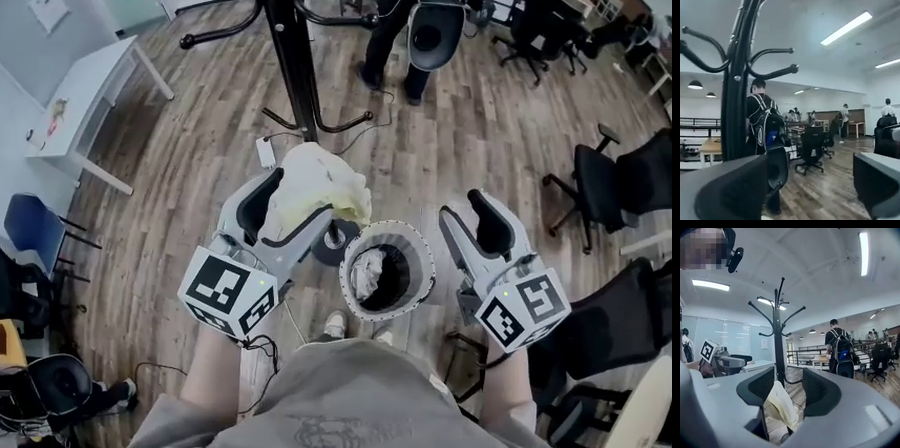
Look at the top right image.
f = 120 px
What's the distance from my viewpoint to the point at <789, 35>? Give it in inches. about 121.6 in
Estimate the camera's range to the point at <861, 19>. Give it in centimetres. about 142.7 cm
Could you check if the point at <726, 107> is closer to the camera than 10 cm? no
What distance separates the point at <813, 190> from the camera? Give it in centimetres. about 176.3 cm
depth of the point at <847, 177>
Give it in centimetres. about 199.5 cm
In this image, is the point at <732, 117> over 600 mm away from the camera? no
